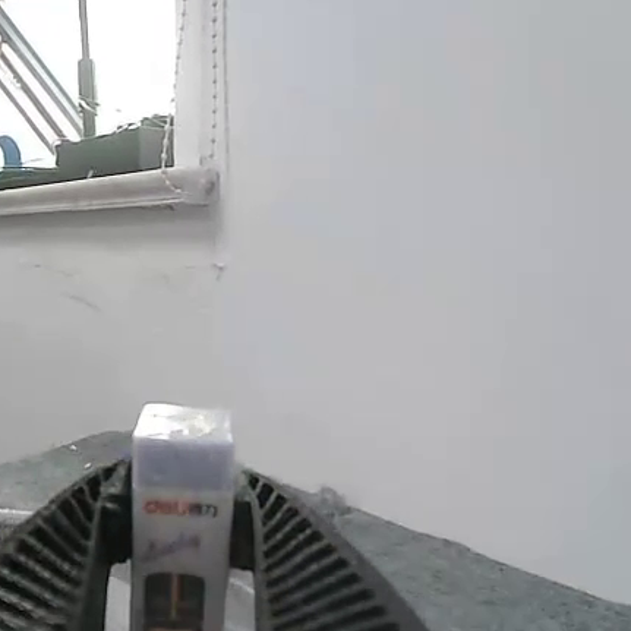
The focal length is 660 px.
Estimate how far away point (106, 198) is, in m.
0.699
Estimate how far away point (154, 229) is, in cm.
70.0
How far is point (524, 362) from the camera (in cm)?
43.9
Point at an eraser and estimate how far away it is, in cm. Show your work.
Location: (179, 533)
Edge pixels: (131, 548), (228, 549)
Size in the image = √((228 - 131)² + (549 - 548)²) = 97 px
Real size ≈ 1.7 cm
Depth = focal length · real size / size in the image = 660 · 1.7 / 97 = 11.6 cm
